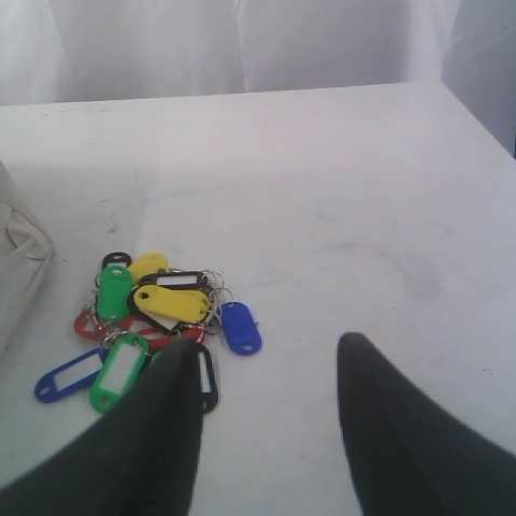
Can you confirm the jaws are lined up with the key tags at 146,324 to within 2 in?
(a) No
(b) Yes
(a)
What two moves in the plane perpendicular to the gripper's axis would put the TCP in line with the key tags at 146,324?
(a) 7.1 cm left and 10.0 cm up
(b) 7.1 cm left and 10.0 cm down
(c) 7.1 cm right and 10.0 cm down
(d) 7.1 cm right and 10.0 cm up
(b)
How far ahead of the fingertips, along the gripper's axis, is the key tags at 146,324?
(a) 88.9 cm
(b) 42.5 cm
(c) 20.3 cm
(c)
